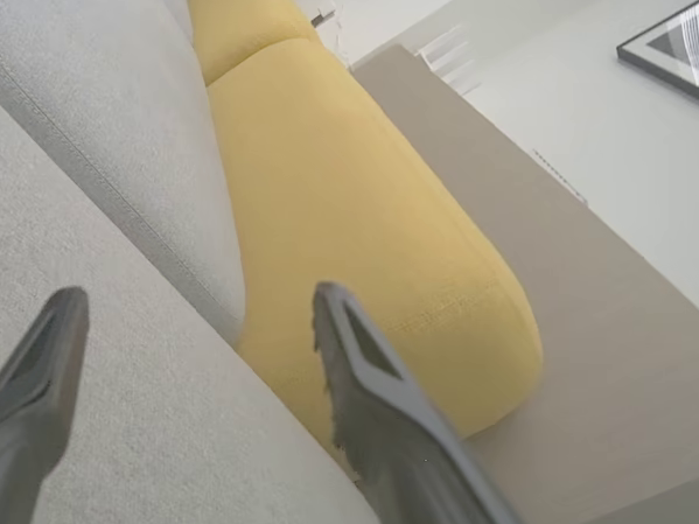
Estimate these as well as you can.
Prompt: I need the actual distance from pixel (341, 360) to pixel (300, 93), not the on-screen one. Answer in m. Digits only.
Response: 1.28

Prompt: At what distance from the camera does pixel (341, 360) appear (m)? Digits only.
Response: 0.09

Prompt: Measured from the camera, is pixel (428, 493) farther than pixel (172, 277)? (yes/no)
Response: No

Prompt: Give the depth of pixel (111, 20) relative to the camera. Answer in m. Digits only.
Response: 0.78

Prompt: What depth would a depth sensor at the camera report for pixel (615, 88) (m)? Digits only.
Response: 1.80

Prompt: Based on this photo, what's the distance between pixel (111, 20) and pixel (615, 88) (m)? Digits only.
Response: 1.48

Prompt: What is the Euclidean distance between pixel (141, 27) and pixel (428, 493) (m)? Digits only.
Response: 1.04

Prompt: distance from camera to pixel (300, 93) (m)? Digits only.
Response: 1.31

